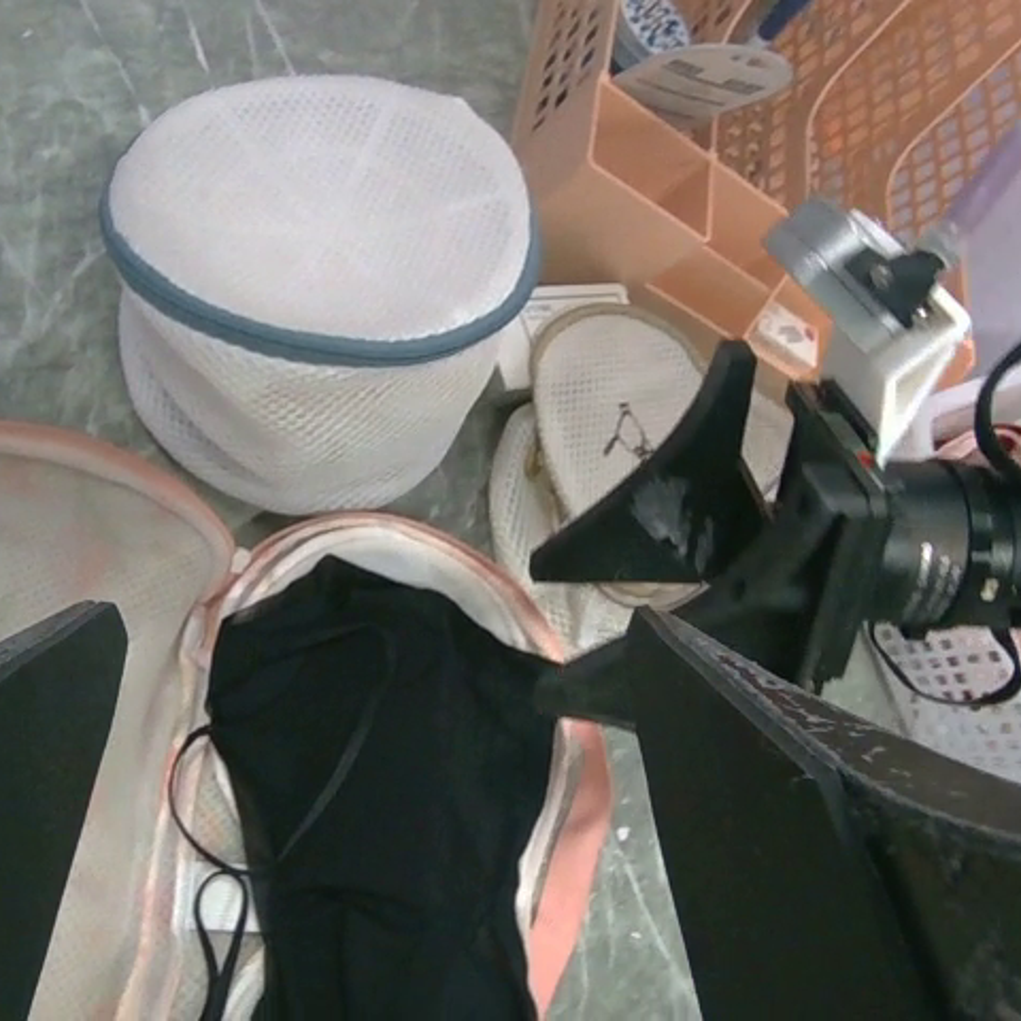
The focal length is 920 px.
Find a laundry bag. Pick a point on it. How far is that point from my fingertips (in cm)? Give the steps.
Where the fingertips would meet: pixel (370, 624), depth: about 14.9 cm
Laundry bag: pixel (320, 222), depth: about 34.3 cm
Forward = object depth - fingertip depth = 34.3 - 14.9 = 19.4 cm
Right of the fingertips: about -2.7 cm
Down from the fingertips: about -12.8 cm
Total distance = sqrt(forward^2 + right^2 + down^2) = sqrt(19.4^2 + (-2.7)^2 + (-12.8)^2) = 23.4 cm
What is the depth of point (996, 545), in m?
0.283
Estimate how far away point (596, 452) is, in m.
0.456
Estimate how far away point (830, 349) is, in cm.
28.8
